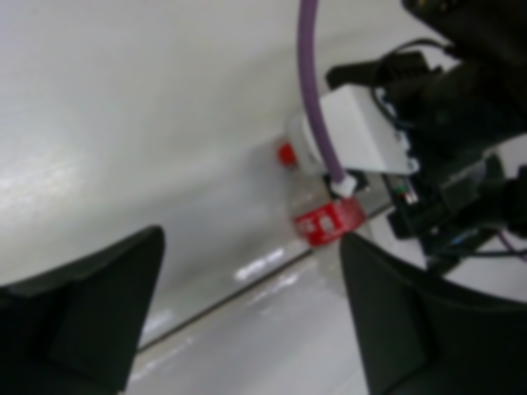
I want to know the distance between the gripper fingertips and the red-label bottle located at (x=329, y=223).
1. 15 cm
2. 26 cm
1
